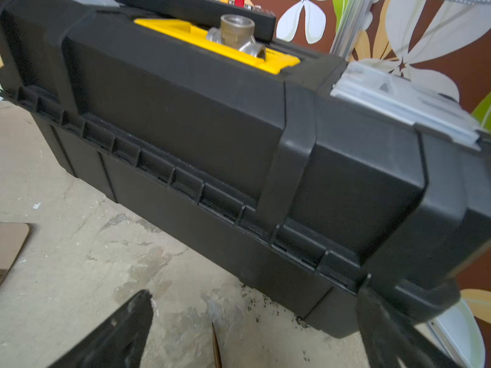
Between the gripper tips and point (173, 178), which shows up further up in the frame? Point (173, 178).
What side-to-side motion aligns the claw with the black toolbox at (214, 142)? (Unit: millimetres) 26 to the left
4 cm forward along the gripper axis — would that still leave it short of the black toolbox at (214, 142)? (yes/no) Yes.
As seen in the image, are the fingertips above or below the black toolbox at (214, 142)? Below.
